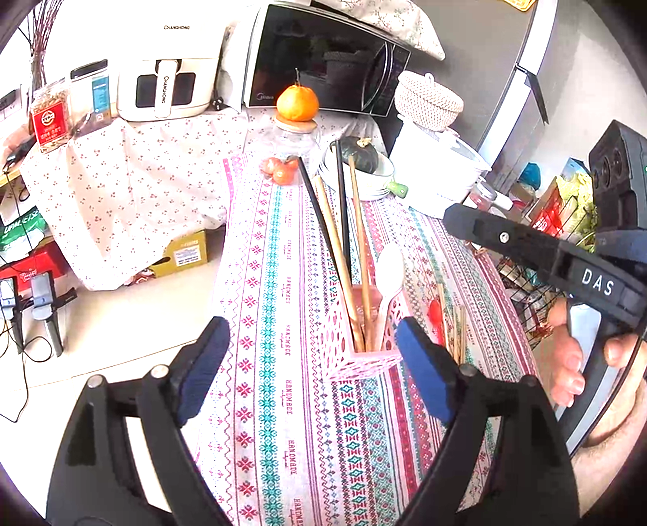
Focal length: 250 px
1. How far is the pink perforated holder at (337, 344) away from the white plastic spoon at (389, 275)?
Around 8.2 cm.
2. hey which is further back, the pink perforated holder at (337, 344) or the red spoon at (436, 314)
The red spoon, by depth.
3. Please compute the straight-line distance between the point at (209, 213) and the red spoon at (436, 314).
It comes to 58.6 cm.
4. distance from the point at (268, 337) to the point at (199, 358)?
roughly 21.0 cm
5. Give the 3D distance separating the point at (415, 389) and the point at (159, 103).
Estimated: 61.7 cm.
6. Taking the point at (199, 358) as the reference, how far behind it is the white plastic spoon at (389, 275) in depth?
Looks like 15.2 cm.
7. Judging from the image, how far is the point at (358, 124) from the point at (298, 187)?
Around 37.0 cm.
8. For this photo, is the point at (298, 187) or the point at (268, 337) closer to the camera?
The point at (268, 337), it seems.
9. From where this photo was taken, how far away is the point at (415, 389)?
Approximately 27.0 cm.
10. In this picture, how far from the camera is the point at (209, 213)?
I'd estimate 62.7 cm.
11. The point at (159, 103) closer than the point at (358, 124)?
Yes
